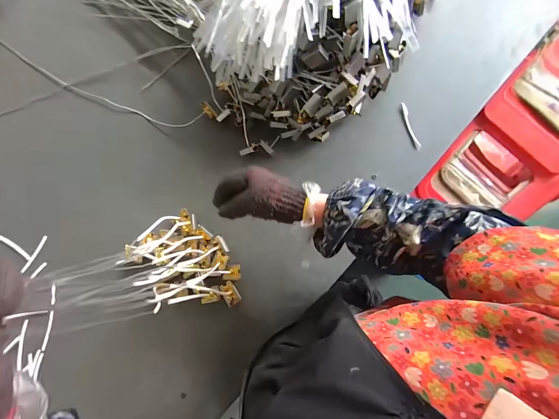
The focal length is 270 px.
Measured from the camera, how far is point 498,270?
8.60 inches

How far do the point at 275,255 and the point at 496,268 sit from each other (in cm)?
35.8

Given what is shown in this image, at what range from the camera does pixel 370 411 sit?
0.586ft

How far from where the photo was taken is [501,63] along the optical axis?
1.833 ft

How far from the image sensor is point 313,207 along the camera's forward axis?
1.132 feet

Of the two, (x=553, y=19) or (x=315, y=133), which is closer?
(x=315, y=133)

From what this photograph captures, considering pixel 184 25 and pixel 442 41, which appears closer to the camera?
pixel 184 25

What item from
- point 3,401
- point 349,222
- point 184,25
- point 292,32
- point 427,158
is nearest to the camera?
point 3,401

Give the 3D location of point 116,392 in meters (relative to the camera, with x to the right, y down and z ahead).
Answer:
(-0.272, 0.306, 0.453)

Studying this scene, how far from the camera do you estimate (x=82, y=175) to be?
597 millimetres

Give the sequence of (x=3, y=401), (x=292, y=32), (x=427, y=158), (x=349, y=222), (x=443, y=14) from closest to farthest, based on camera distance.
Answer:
(x=3, y=401)
(x=349, y=222)
(x=292, y=32)
(x=427, y=158)
(x=443, y=14)

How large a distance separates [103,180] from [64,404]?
0.423 meters

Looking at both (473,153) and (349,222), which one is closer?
(349,222)

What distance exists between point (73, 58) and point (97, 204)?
0.305m

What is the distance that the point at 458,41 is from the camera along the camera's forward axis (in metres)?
0.567

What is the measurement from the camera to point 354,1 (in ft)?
1.230

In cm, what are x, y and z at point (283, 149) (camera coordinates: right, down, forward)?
(0.9, -12.4, 55.9)

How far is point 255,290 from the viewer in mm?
518

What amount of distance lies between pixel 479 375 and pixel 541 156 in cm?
65.4

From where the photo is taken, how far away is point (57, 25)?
1.838 ft

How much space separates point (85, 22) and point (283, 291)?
682 millimetres

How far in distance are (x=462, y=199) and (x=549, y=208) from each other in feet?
3.059

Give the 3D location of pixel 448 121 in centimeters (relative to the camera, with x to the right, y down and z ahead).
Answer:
(33.4, -17.4, 53.4)
